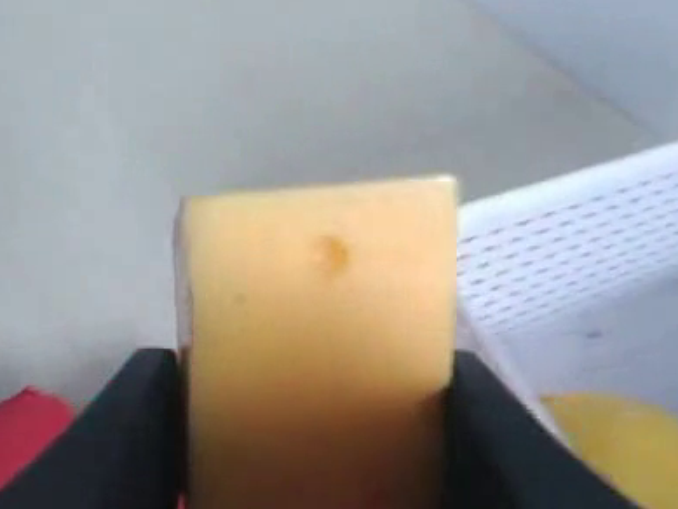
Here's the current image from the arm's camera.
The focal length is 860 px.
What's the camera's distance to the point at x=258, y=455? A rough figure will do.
10 cm.
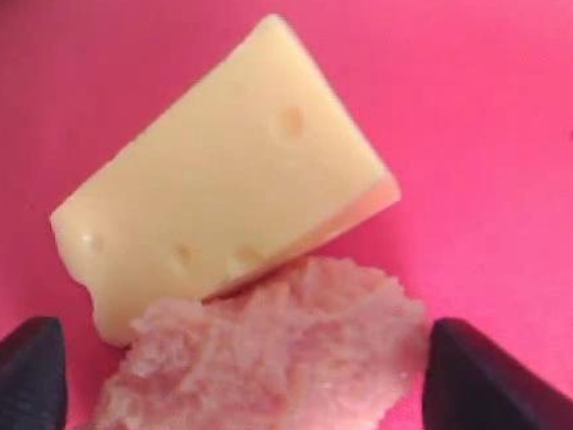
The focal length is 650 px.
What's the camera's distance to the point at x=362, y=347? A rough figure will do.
11 cm.
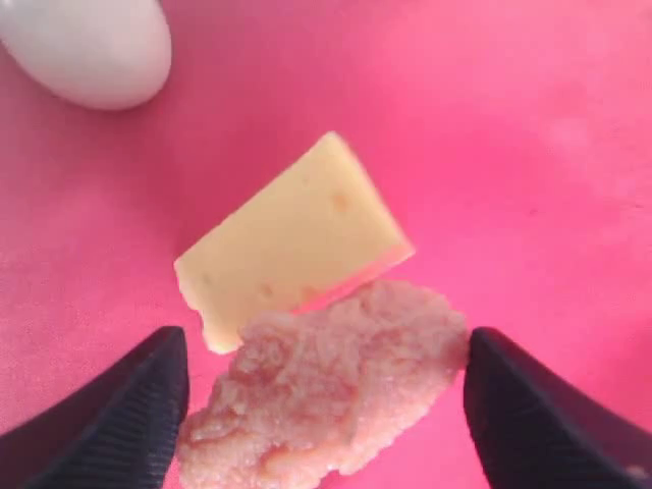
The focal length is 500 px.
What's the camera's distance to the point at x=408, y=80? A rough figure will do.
17 cm.
